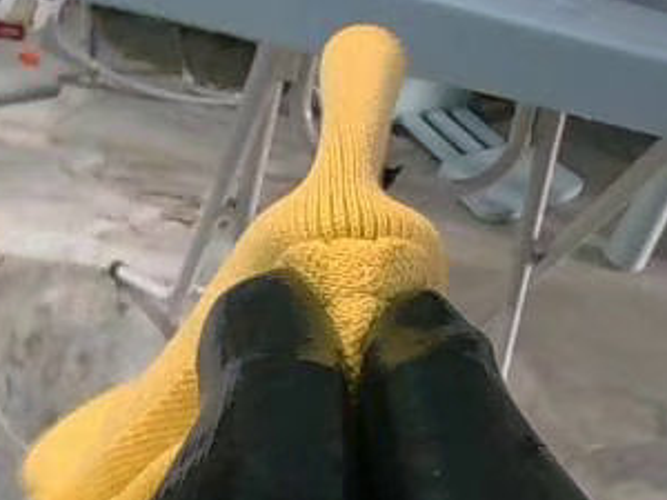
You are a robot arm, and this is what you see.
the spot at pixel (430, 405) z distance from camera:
7 cm
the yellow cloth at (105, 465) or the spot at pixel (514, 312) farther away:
The spot at pixel (514, 312)
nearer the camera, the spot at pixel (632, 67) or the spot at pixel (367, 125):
The spot at pixel (367, 125)
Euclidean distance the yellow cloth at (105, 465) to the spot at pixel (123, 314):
120 cm
